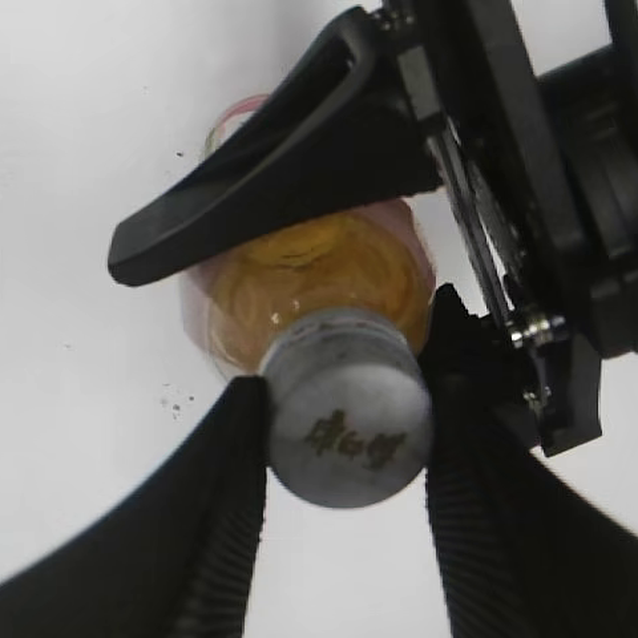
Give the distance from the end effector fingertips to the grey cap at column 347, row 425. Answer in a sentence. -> The grey cap at column 347, row 425 is located 0.013 metres from the end effector's fingertips.
